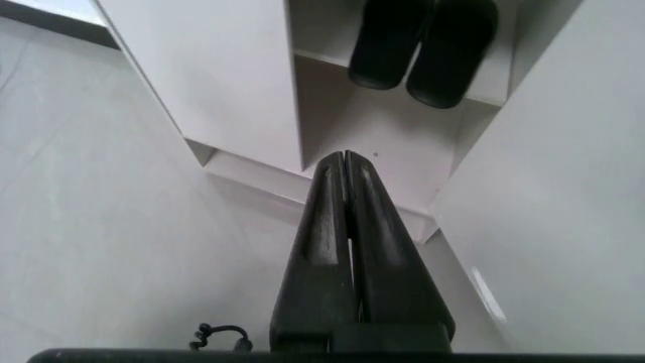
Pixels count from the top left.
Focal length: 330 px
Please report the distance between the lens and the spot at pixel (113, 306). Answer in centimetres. 74.5 centimetres from the camera.
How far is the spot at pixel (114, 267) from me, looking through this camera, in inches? Roughly 30.6 inches.
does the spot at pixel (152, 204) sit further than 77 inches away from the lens No
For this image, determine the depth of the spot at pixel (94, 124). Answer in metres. Roughly 0.929 metres from the viewpoint.
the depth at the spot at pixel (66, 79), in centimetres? Around 100.8 centimetres.
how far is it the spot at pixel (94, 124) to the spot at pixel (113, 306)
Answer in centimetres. The distance is about 51.1 centimetres.
